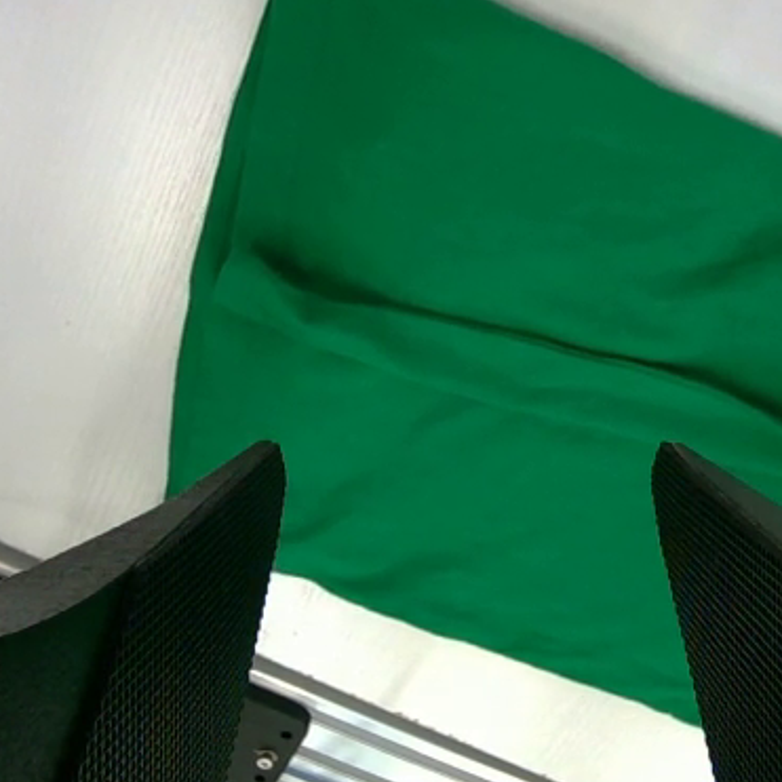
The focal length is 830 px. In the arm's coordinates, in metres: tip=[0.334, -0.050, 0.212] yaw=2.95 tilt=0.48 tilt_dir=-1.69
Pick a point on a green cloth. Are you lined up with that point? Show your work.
Green cloth: at (498, 264)
Going straight down, the gripper lands at: (489, 219)
Error right in the picture ≈ 0.004 m
Error up in the picture ≈ -0.019 m
Picture right, in the arm's axes = (cos(yaw), sin(yaw)) = (cos(2.95), sin(2.95)) = (-0.982, 0.190)
Picture up, in the arm's axes = (-sin(yaw), cos(yaw)) = (-0.190, -0.982)
Move = error right * picture right + error up * picture up = 0.004 * (-0.982, 0.190) + (-0.019) * (-0.190, -0.982) = (0.000, 0.019) m
Goal = tip + move = (0.334, -0.050) + (0.000, 0.019) = (0.334, -0.031) m
Length of the move = sqrt(0.000^2 + 0.019^2) = 0.019 m
Lined up (within 0.02 m)? 0.019 < 0.02, so yes
